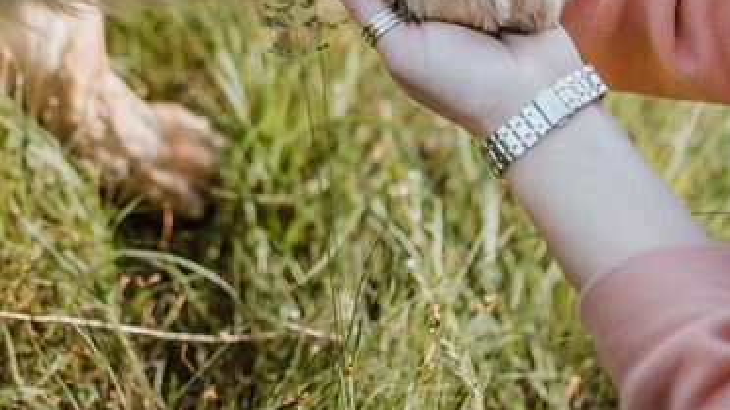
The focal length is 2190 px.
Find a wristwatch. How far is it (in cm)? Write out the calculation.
Position in the image: (540, 116)
Edge pixels: (485, 159), (597, 75)
Size in the image = √((597 - 485)² + (159 - 75)²) = 140 px
Actual size ≈ 5.7 cm
Distance from the camera = focal length · actual size / size in the image = 2190 · 5.7 / 140 = 89.2 cm
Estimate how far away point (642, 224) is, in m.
0.867
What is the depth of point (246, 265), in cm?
119.4
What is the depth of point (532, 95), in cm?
89.7
